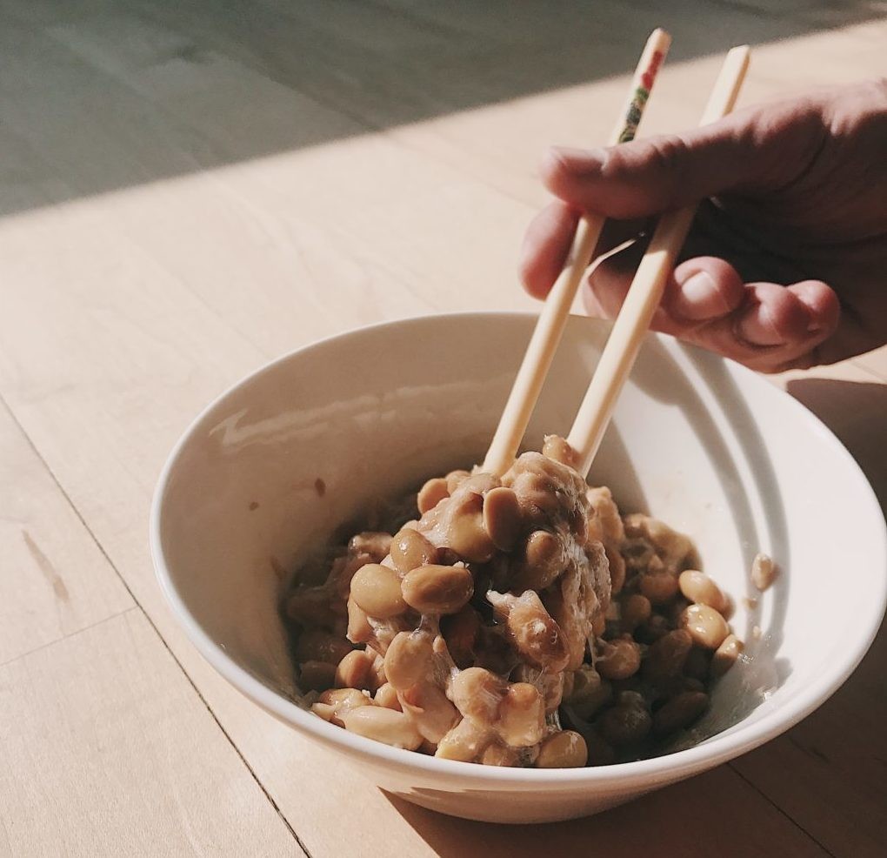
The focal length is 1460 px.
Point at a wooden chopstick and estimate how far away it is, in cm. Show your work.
Location: (567, 278)
Edges: (492, 472), (663, 33)
Size in pixels = √((663 - 492)² + (472 - 33)²) = 471 px
Real size ≈ 11.5 cm
Depth = focal length · real size / size in pixels = 1460 · 11.5 / 471 = 35.6 cm
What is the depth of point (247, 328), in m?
0.474
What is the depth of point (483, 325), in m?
0.374
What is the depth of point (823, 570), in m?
0.321
